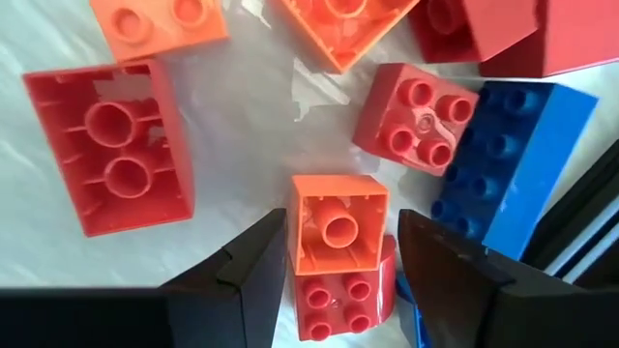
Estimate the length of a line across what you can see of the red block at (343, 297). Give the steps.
Physical size: about 4.3 cm
Edges: (297, 318), (393, 275)
Size in the image = sqrt((393 - 297)^2 + (318 - 275)^2) = 105 px
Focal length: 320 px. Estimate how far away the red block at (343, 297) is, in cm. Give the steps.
Distance from the camera = focal length * physical size / size in the image = 320 * 4.3 / 105 = 13.1 cm
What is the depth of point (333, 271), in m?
0.111
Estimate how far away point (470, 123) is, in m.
0.124
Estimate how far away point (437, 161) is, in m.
0.110
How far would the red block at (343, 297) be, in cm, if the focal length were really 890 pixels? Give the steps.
Distance from the camera = focal length * physical size / size in the image = 890 * 4.3 / 105 = 36.4 cm
